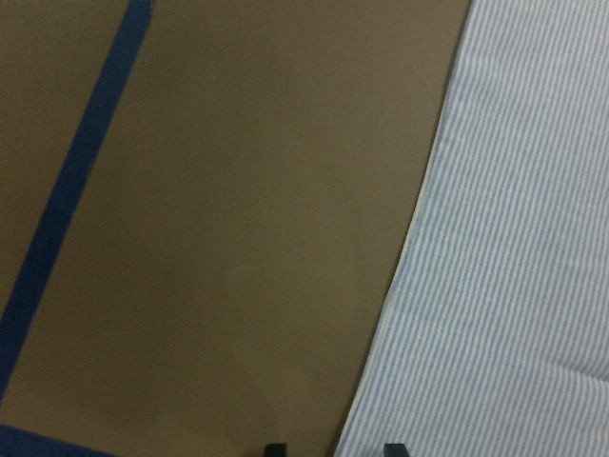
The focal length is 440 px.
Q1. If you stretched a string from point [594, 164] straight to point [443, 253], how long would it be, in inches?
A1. approximately 3.0 in

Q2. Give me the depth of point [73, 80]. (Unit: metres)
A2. approximately 0.161 m

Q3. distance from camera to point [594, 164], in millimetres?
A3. approximately 180 mm

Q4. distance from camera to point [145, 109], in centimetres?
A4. approximately 16.3 cm

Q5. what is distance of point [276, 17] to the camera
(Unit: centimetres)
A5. approximately 17.3 cm

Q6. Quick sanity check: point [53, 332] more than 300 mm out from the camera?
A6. no

